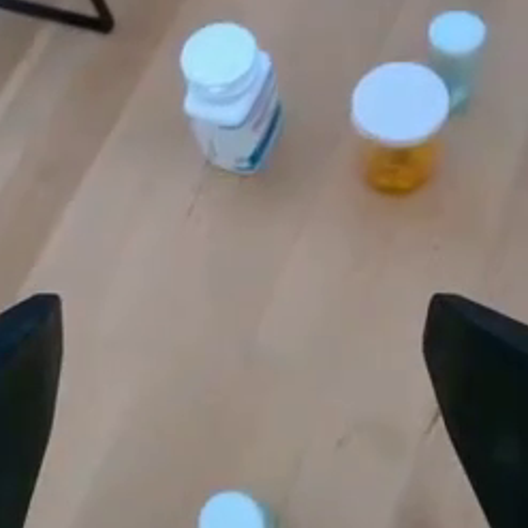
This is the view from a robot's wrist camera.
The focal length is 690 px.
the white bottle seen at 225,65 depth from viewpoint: 0.35 m.
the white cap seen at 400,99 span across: 0.04 m.
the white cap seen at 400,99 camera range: 0.33 m.
